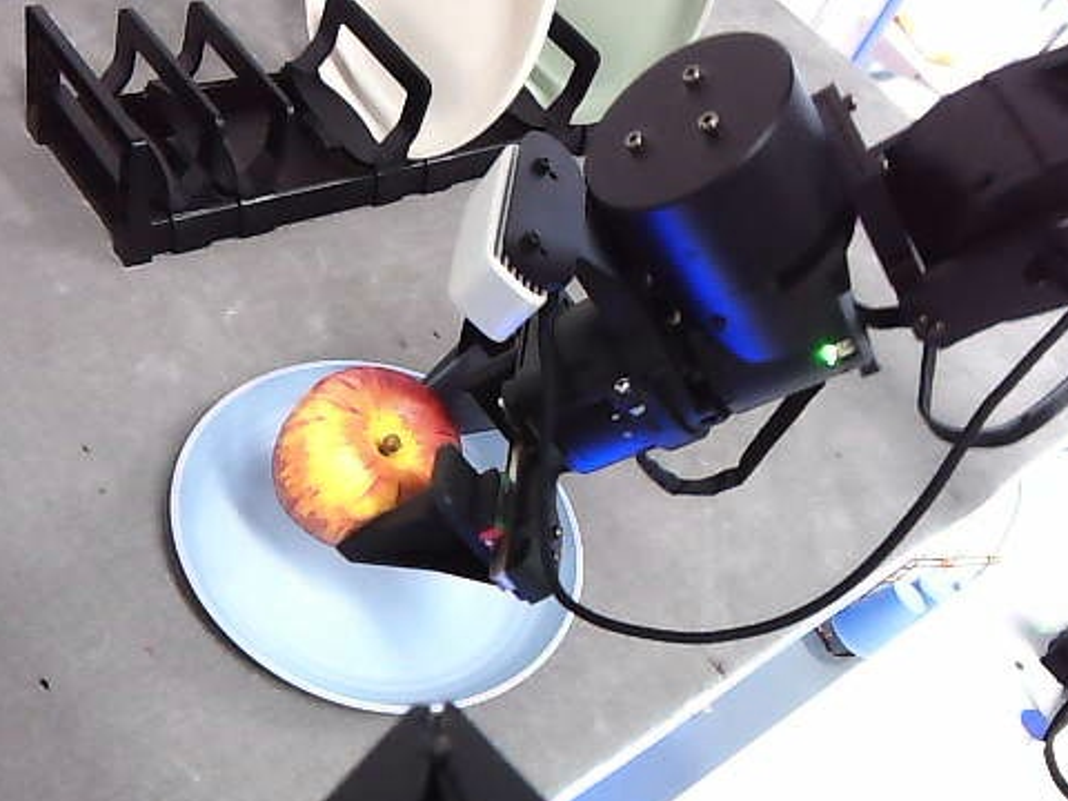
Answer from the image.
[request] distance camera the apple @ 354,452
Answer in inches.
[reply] 15.8 in
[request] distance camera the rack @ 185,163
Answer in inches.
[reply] 22.6 in
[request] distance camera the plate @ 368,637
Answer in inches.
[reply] 18.1 in
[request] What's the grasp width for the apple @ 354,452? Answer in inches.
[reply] 3.0 in
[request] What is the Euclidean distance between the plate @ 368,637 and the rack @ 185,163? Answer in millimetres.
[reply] 302 mm
